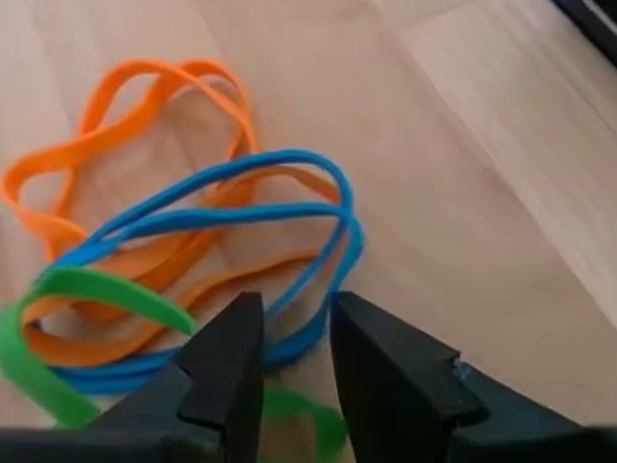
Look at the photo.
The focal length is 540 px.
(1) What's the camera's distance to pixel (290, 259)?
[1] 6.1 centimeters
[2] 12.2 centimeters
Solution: 2
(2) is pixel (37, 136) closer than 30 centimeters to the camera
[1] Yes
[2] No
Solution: 1
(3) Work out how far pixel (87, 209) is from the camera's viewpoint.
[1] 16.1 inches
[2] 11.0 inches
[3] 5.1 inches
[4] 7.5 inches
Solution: 3
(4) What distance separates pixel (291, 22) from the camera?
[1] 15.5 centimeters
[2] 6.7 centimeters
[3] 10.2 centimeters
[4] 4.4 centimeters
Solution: 1
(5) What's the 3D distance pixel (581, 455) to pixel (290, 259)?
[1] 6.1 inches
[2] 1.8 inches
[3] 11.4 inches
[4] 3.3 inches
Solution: 4
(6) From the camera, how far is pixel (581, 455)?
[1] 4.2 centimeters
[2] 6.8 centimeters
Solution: 1
